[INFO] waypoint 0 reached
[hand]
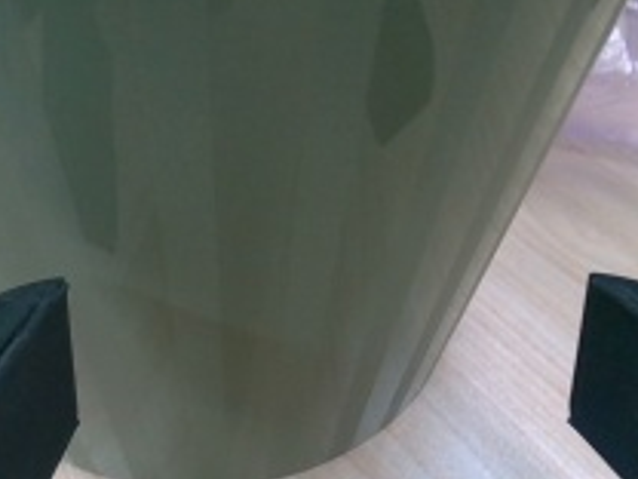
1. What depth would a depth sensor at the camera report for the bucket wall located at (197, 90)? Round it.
9 cm.
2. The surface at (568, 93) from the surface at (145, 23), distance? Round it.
8 cm.
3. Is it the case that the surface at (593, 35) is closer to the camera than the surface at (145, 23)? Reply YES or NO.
NO.
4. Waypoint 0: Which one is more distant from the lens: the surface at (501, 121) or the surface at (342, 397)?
The surface at (342, 397).
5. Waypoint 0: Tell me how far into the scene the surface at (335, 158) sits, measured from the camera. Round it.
10 cm.
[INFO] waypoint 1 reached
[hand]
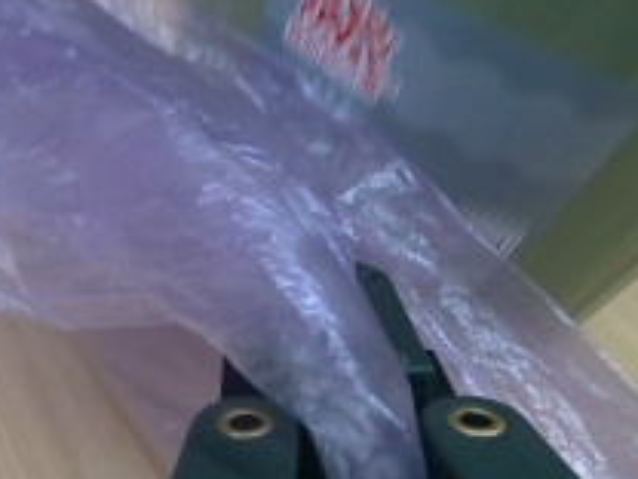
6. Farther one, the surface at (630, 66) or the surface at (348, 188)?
The surface at (348, 188).
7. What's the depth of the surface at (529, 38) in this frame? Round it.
14 cm.
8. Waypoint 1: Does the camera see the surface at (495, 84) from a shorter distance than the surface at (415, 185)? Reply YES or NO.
YES.
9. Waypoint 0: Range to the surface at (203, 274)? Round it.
11 cm.
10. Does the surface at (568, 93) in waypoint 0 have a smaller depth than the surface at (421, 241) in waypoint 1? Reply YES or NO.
YES.
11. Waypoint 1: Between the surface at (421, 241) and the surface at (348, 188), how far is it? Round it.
2 cm.
